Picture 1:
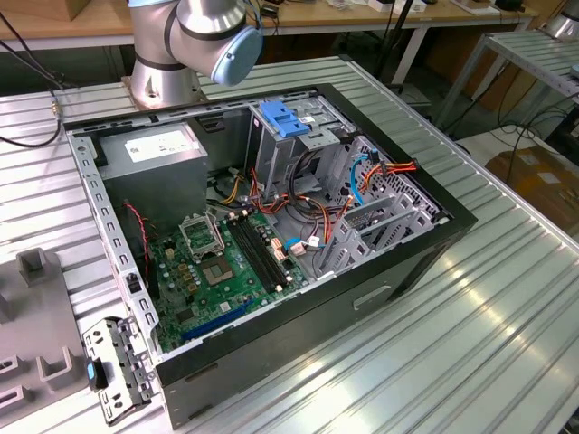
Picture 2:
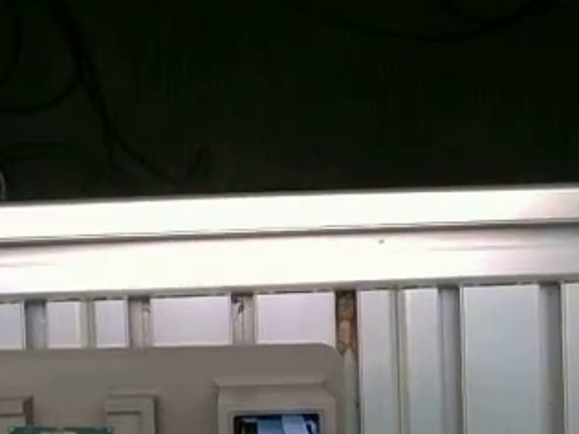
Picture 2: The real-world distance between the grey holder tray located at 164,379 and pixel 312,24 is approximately thirty-seven inches.
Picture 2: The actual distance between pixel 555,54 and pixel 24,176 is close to thirty-three inches.
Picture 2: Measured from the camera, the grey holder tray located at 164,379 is ten inches away.
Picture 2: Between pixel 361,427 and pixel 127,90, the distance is thirty-six inches.
